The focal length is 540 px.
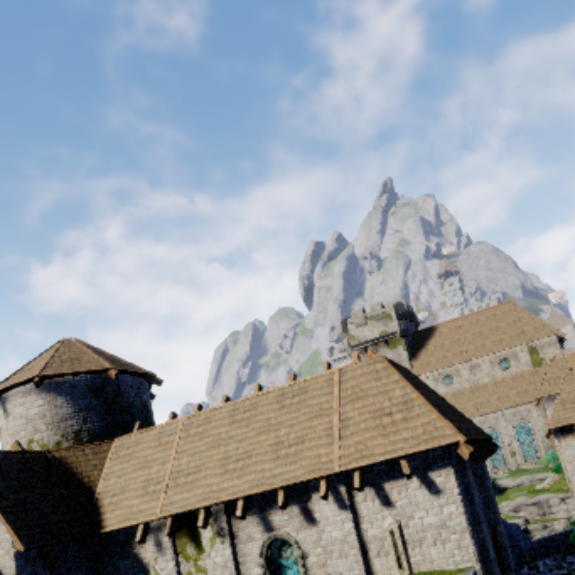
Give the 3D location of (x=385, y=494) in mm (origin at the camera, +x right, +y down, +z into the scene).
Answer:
(2622, 5634, 13590)

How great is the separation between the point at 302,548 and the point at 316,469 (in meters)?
2.36

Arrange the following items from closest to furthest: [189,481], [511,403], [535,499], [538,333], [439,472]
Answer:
[439,472], [189,481], [535,499], [511,403], [538,333]

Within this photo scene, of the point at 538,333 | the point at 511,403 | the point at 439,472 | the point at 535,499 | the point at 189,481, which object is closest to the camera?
the point at 439,472

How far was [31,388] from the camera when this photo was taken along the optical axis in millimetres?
20724

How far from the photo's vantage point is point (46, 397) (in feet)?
67.3

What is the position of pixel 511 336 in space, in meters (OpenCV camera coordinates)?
(22.87, 5.15, 52.50)

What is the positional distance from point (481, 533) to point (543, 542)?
14695 millimetres

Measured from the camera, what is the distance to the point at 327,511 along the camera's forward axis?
45.9 feet

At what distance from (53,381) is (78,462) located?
3295 millimetres

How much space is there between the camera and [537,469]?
42420mm

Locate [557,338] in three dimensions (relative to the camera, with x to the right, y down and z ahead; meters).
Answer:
(26.90, 5.15, 50.76)

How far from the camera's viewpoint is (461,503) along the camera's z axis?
1265cm

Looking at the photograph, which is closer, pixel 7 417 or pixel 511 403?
pixel 7 417

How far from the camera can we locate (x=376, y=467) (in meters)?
13.9

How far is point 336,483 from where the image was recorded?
1409 cm

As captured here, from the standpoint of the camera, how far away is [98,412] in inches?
814

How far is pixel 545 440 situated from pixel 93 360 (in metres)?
40.3

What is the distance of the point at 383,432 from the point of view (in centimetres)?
1401

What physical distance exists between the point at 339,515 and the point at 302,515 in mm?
1232

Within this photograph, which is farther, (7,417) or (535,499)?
(535,499)

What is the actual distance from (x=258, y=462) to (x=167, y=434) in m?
4.53

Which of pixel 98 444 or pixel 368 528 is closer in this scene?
pixel 368 528
